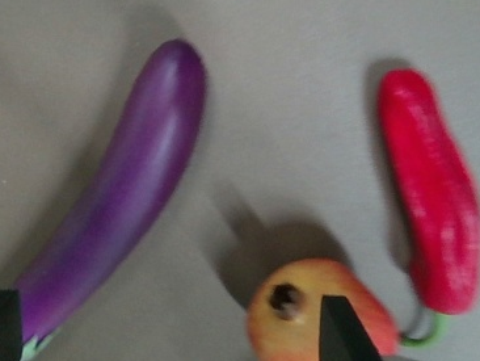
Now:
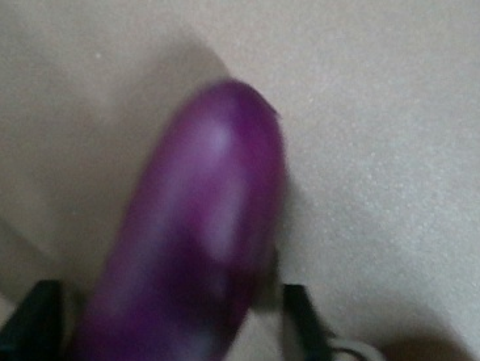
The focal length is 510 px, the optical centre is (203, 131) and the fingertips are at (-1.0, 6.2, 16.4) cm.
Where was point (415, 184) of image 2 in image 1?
[300, 129]
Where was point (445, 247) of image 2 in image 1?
[318, 169]
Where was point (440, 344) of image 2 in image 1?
[315, 228]
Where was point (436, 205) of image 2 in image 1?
[313, 144]
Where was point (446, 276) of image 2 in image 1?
[319, 187]
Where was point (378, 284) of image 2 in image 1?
[278, 188]
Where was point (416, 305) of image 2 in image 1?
[301, 202]
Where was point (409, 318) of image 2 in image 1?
[297, 209]
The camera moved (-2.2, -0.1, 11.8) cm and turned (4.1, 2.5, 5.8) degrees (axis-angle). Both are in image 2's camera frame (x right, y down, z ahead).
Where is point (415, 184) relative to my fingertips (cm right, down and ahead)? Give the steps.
In image 1: (300, 129)
Lens distortion: small
Corrected for the turn = (300, 129) rotated by (-4.1, -2.5, -5.8) degrees = (278, 157)
Shift in x = 278 − 415 = -137 px
Pixels from centre = 278 − 203 = 75 px
Depth = (focal length × move right − pixels from centre × move ahead) ÷ shift = (510 × (-2.2) − 75 × 11.8) ÷ (-137) = (-1122 − 885) ÷ (-137) = -2007 ÷ (-137) = 14.6 cm
Right of the camera = (x − centre x) × depth ÷ focal length = (415 − 203) × 14.6 ÷ 510 = 6.1 cm
Down from the camera = (y − centre y) × depth ÷ focal length = (184 − 131) × 14.6 ÷ 510 = 1.5 cm
Offset = (right, down, depth) − fingertips = (6.1, 1.5, 14.6) − (-1.0, 6.2, 16.4) = (7.1, -4.7, -1.8) cm
Is that point where the fingertips would close? no
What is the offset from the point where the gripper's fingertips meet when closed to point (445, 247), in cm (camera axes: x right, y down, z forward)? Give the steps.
In image 1: (318, 169)
Lens distortion: small
Corrected for the turn = (318, 169) rotated by (-4.1, -2.5, -5.8) degrees = (301, 195)
Shift in x = 301 − 445 = -144 px
Pixels from centre = 301 − 203 = 98 px
Depth = (focal length × move right − pixels from centre × move ahead) ÷ shift = (510 × (-2.2) − 98 × 11.8) ÷ (-144) = (-1122 − 1156.4) ÷ (-144) = -2278.4 ÷ (-144) = 15.8 cm
Right of the camera = (x − centre x) × depth ÷ focal length = (445 − 203) × 15.8 ÷ 510 = 7.5 cm
Down from the camera = (y − centre y) × depth ÷ focal length = (247 − 131) × 15.8 ÷ 510 = 3.6 cm
Offset = (right, down, depth) − fingertips = (7.5, 3.6, 15.8) − (-1.0, 6.2, 16.4) = (8.5, -2.6, -0.6) cm
Is that point where the fingertips would close? no
